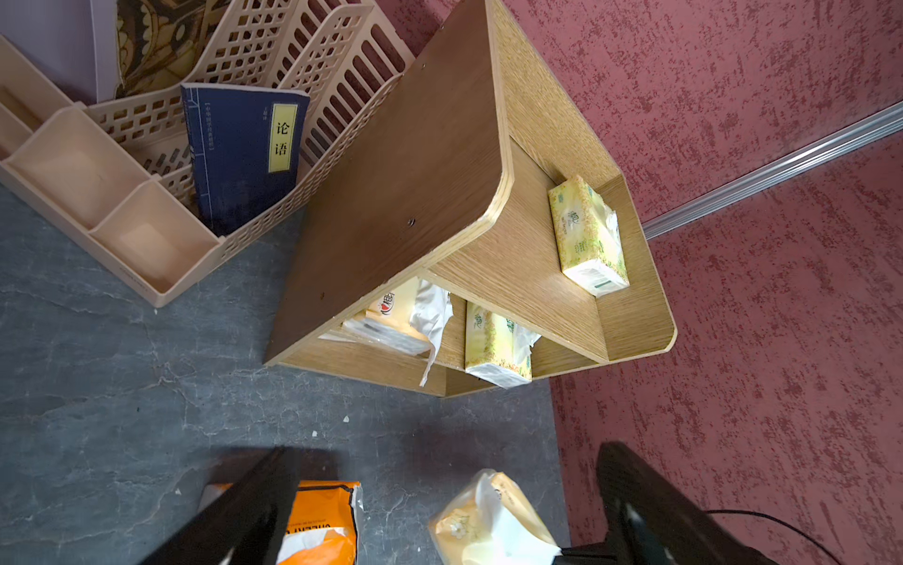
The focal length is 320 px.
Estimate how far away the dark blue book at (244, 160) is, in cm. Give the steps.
Actual size ≈ 12.7 cm
Endpoints: (193, 158), (298, 163)
Size in the image = √((298 − 193)² + (163 − 158)²) = 105 px
Depth = focal length × actual size ÷ size in the image = 320 × 12.7 ÷ 105 = 38.7 cm
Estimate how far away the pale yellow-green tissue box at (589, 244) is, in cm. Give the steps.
Actual size ≈ 15.0 cm
Endpoints: (576, 176), (599, 296)
Size in the image = √((599 − 576)² + (296 − 176)²) = 122 px
Depth = focal length × actual size ÷ size in the image = 320 × 15.0 ÷ 122 = 39.3 cm
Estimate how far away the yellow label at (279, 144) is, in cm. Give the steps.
Actual size ≈ 8.8 cm
Endpoints: (276, 171), (285, 103)
Size in the image = √((285 − 276)² + (171 − 103)²) = 69 px
Depth = focal length × actual size ÷ size in the image = 320 × 8.8 ÷ 69 = 40.8 cm
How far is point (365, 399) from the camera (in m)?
0.501
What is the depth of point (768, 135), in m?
0.653
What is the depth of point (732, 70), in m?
0.546
